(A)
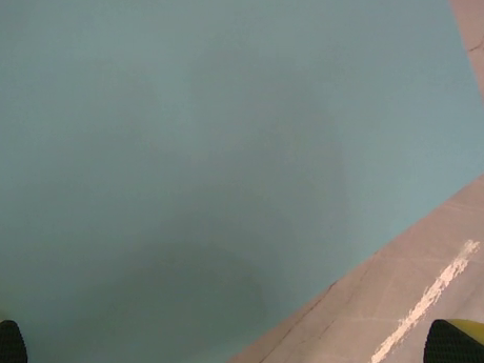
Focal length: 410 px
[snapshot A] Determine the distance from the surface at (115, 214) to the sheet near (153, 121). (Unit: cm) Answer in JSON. {"answer_cm": 2.5}
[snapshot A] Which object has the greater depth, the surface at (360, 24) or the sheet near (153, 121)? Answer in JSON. {"answer": "surface at (360, 24)"}
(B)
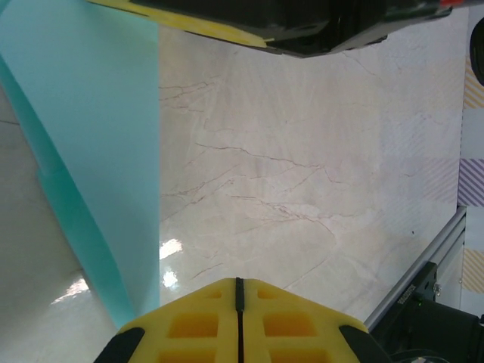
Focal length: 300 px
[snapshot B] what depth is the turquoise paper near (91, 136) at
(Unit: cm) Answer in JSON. {"answer_cm": 10.2}
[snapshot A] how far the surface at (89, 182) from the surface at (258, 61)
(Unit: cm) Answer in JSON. {"answer_cm": 5.6}
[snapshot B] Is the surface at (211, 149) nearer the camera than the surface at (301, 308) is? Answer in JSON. {"answer": false}
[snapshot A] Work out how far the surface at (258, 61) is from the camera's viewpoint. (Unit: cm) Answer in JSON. {"answer_cm": 11.6}
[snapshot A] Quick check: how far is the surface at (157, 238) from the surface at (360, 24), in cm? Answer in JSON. {"answer_cm": 8.9}
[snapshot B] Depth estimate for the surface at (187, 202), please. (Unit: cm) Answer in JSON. {"answer_cm": 13.1}
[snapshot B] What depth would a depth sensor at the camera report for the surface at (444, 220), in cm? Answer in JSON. {"answer_cm": 44.4}
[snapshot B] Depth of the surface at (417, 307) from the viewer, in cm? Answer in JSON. {"answer_cm": 32.9}
